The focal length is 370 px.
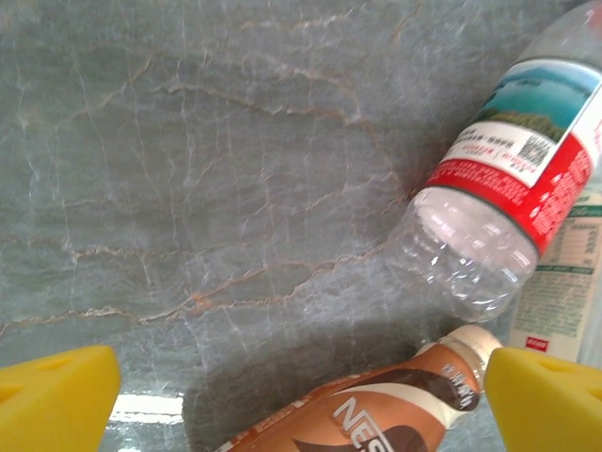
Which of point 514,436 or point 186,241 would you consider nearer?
point 514,436

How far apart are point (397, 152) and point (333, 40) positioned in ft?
0.225

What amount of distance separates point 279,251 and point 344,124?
0.076 meters

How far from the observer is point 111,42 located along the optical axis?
16.2 centimetres

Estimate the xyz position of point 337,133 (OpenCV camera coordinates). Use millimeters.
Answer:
(22, -49, 196)

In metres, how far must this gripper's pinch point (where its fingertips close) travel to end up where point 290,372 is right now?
0.103

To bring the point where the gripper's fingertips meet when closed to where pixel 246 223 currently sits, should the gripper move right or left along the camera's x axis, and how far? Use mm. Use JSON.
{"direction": "left", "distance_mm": 25}

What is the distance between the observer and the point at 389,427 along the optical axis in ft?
0.495

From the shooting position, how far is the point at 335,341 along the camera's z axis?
0.644 ft

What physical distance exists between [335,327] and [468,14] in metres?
0.201

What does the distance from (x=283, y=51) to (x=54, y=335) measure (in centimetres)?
16.9

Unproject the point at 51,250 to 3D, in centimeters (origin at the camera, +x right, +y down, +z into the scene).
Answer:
(-10.4, 1.0, 15.6)

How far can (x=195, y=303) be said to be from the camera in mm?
174

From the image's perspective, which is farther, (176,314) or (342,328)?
(342,328)

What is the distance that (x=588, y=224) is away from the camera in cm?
19.4

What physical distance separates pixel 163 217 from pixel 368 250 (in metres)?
0.107

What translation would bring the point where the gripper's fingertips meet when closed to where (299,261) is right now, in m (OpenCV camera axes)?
(0.000, -0.017, 0.096)

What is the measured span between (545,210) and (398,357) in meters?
0.107

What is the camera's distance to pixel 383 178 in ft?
0.670

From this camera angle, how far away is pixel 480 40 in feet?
0.736

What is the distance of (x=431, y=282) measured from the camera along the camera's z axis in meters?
0.165

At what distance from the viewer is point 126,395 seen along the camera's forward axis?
16.5 cm

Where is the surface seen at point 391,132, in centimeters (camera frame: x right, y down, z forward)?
(5.3, -5.3, 20.6)

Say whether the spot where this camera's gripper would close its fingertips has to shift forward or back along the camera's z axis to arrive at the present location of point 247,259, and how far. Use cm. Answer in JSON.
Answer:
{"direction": "forward", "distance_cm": 8.8}

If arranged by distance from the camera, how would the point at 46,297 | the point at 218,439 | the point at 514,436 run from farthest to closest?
the point at 218,439 > the point at 46,297 > the point at 514,436

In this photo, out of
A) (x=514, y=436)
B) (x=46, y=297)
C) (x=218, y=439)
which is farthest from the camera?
(x=218, y=439)
